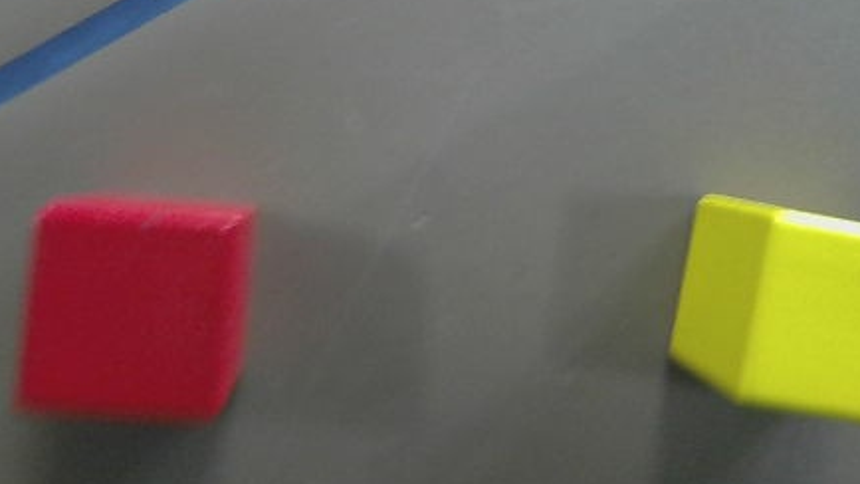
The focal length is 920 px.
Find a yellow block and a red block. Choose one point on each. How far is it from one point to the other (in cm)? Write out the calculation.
Yellow block: at (811, 312), depth ≈ 23.7 cm
Red block: at (141, 278), depth ≈ 22.4 cm
Offset across the image ≈ 16.9 cm
Depth offset = 23.7 - 22.4 = 1.3 cm
Total distance = √(offset across the image² + depth offset²) = √(16.9² + 1.3²) = 16.9 cm
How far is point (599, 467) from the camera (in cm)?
28.0
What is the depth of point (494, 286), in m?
0.279
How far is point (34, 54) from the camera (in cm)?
27.1
